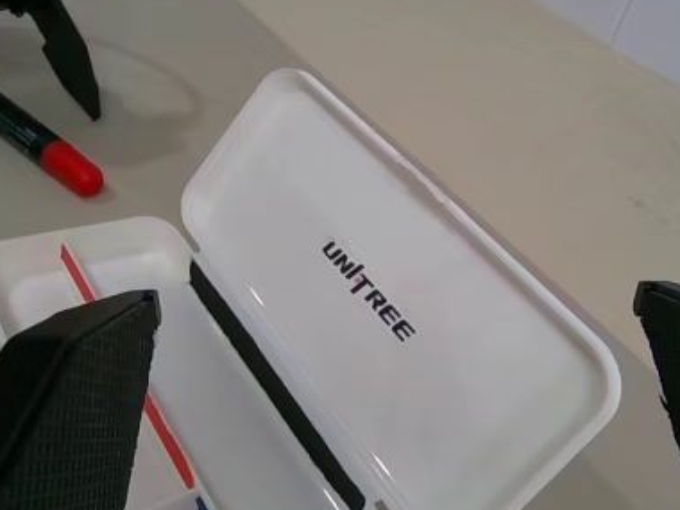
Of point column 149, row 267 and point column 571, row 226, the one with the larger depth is point column 571, row 226.
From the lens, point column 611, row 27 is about seven hundred twenty-eight millimetres away.
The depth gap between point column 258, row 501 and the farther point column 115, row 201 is one hundred eleven millimetres.
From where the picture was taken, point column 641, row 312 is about one hundred one millimetres away.
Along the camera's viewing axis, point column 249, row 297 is two hundred ninety-seven millimetres out.
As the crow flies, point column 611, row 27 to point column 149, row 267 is six hundred millimetres.
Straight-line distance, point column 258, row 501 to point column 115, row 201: one hundred eighty millimetres.
